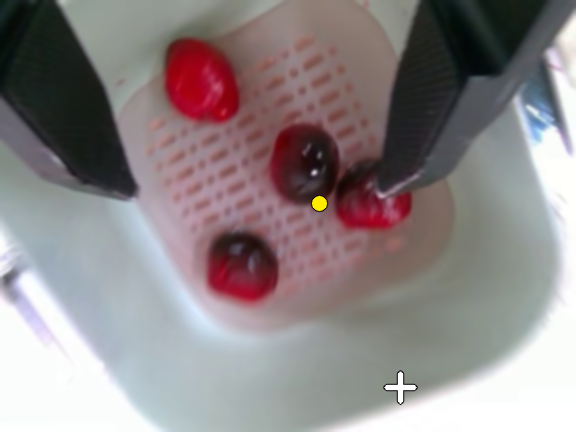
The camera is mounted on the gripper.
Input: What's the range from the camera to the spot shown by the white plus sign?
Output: 11cm
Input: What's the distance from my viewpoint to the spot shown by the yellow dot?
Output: 16cm
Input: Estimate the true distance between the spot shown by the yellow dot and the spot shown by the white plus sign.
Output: 8cm
